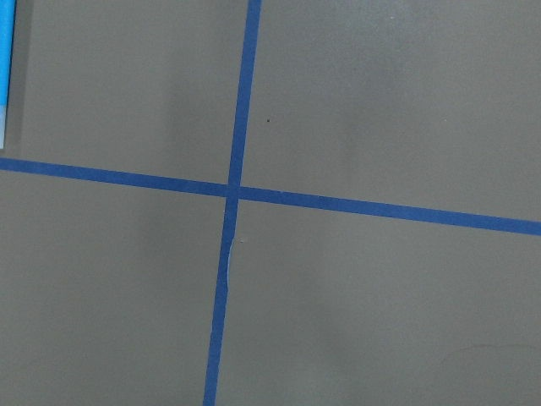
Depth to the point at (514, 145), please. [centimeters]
28.2
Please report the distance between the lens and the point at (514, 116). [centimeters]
28.1
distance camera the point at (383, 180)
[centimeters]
29.3
